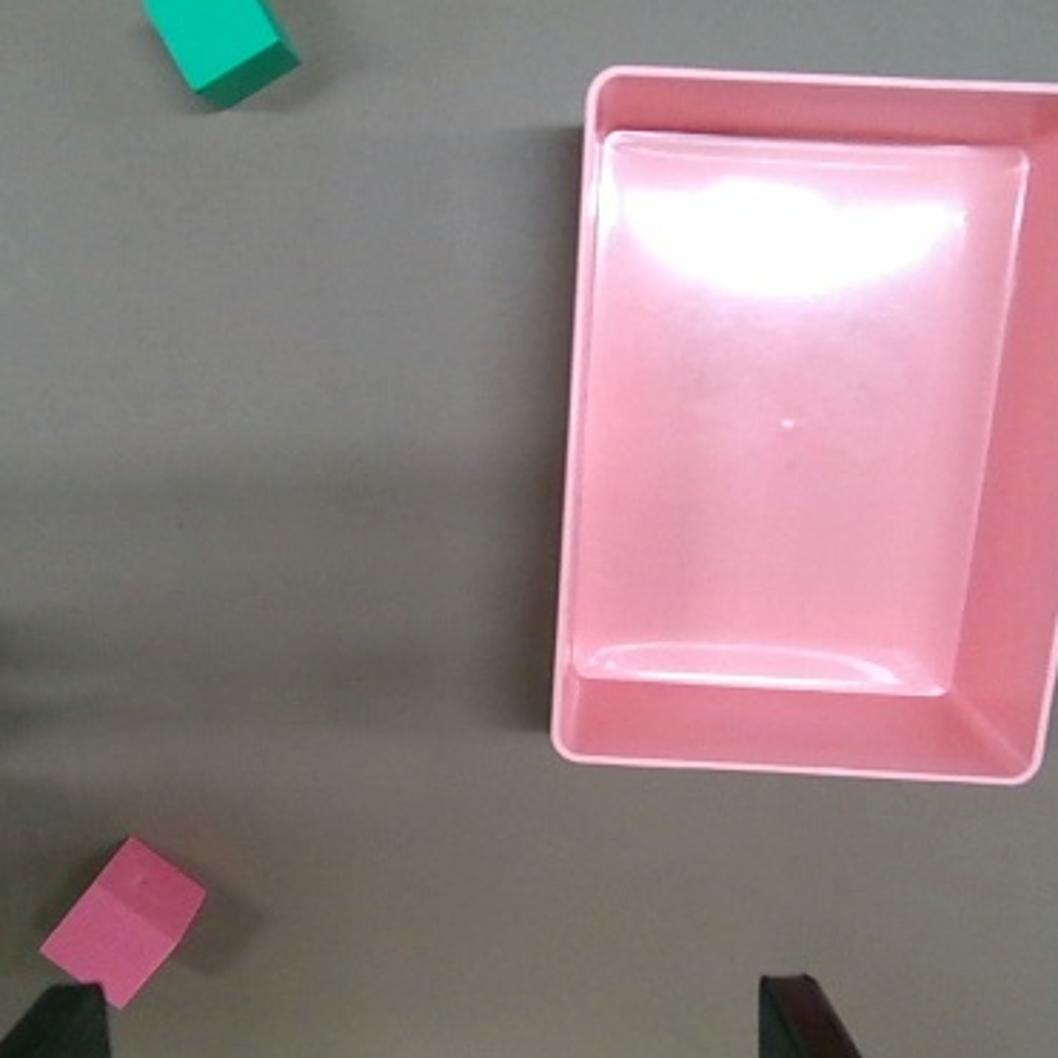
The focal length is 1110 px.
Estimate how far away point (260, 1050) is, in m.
0.723
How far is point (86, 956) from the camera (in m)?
0.636
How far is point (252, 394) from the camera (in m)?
0.616
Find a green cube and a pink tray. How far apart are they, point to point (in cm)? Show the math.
Green cube: at (212, 18), depth ~ 52.0 cm
Pink tray: at (854, 280), depth ~ 58.4 cm
Difference across the image ~ 34.1 cm
Depth difference = 58.4 - 52.0 = 6.4 cm
Distance = sqrt(difference across the image**2 + depth difference**2) = sqrt(34.1**2 + 6.4**2) = 34.7 cm
